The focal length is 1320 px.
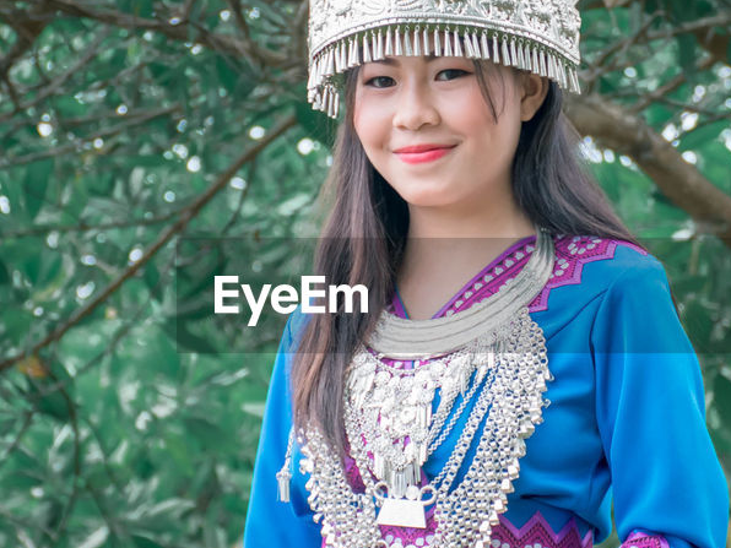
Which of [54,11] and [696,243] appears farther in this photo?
[696,243]

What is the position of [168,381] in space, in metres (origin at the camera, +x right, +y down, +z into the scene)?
(-0.67, 0.37, 4.51)

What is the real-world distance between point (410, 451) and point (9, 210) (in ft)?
7.55

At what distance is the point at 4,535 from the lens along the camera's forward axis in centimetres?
449

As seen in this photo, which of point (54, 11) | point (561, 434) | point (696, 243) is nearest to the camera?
point (561, 434)

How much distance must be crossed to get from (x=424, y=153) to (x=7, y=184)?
2.15 meters

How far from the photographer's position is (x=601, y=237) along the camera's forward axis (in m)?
1.61

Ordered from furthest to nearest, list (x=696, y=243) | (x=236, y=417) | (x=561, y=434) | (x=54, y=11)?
(x=236, y=417) > (x=696, y=243) > (x=54, y=11) > (x=561, y=434)

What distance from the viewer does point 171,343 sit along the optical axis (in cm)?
407

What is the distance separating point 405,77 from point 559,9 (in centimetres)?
21

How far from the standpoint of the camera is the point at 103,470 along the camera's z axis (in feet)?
13.2

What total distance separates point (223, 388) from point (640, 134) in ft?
6.97

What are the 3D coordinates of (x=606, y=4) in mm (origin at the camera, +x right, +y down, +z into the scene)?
(549, -614, 2989)

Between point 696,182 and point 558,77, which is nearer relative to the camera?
point 558,77

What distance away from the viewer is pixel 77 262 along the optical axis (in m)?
3.57

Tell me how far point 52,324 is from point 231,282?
1.44 ft

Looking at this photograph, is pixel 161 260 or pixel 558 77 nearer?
pixel 558 77

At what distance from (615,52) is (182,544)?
2546mm

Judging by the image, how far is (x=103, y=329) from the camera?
5370mm

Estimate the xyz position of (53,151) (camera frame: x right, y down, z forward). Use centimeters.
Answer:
(-72, -28, 306)

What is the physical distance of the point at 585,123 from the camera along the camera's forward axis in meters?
2.69

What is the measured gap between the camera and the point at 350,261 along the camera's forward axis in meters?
1.72

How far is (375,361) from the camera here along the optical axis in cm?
161
